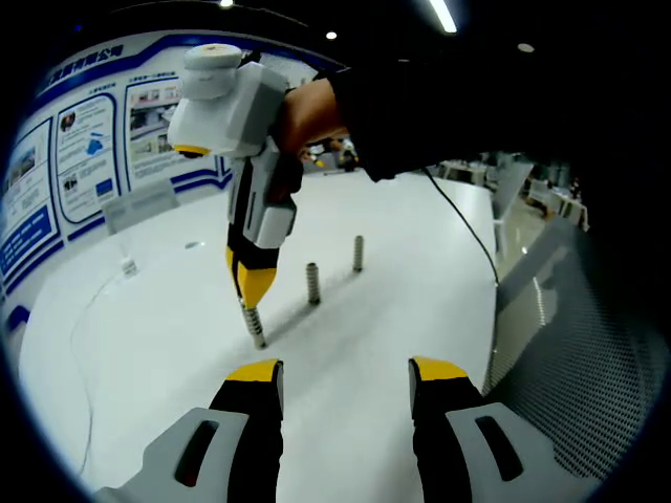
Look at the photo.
<question>Can you tell me whether pixel (x=239, y=329) or pixel (x=172, y=189) is closer to the camera?</question>
<answer>pixel (x=239, y=329)</answer>
<question>closer to camera: pixel (x=354, y=174) or pixel (x=461, y=193)?</question>
<answer>pixel (x=461, y=193)</answer>
<question>Estimate depth: pixel (x=394, y=184). Give it in millimetres.</question>
<answer>1097 millimetres</answer>
<question>I'm wondering how far pixel (x=394, y=184) is from pixel (x=309, y=261). Give it in millimetres.</question>
<answer>876 millimetres</answer>
<question>Compared with pixel (x=385, y=366), is pixel (x=309, y=261) farther from the camera? Write 1 for yes and 0 for no.</question>
<answer>1</answer>
